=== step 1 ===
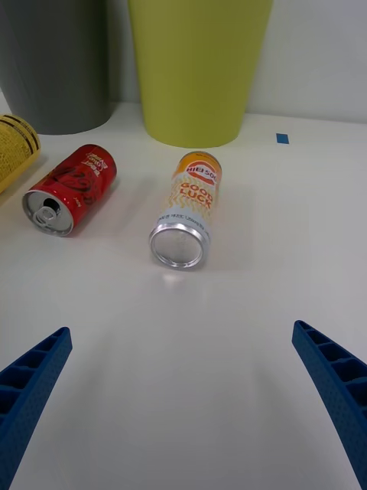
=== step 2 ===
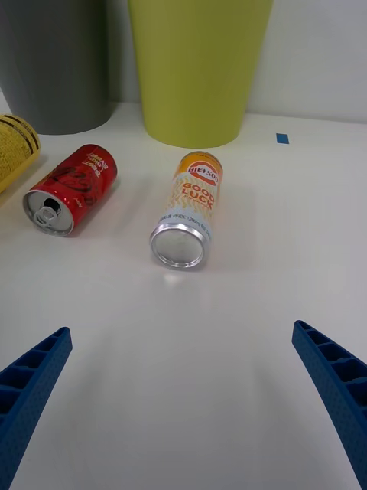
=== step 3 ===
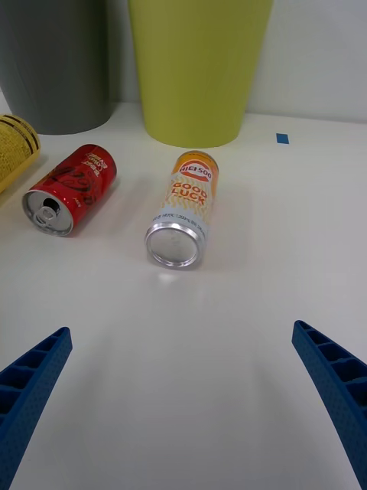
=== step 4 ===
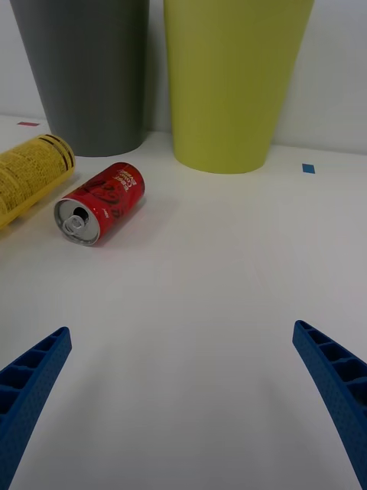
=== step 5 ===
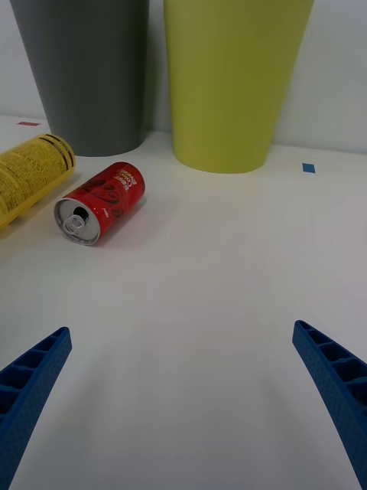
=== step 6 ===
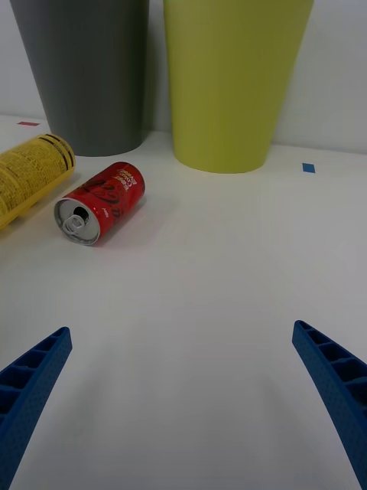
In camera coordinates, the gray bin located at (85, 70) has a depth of 0.407 meters.
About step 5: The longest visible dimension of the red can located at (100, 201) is 0.110 meters.
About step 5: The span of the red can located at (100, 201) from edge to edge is 0.051 meters.
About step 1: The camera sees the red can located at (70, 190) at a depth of 0.278 meters.
